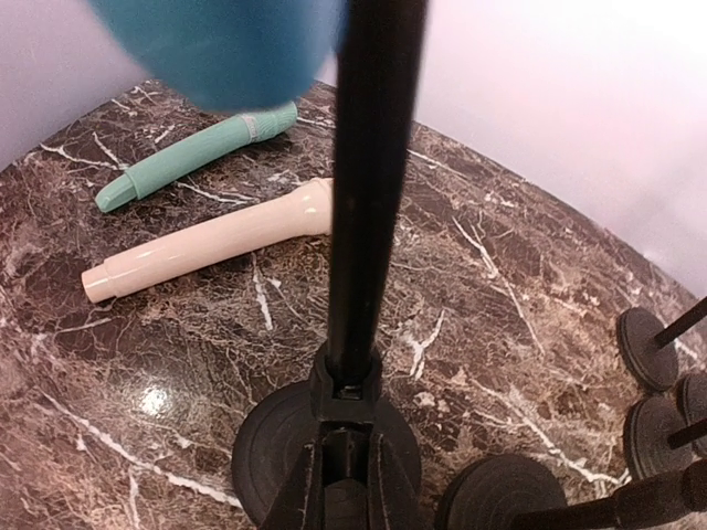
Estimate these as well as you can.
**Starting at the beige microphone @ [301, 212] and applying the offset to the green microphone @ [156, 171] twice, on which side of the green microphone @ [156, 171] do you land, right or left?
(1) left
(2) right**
(1) left

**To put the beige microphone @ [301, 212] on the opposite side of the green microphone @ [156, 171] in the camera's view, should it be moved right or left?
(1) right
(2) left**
(2) left

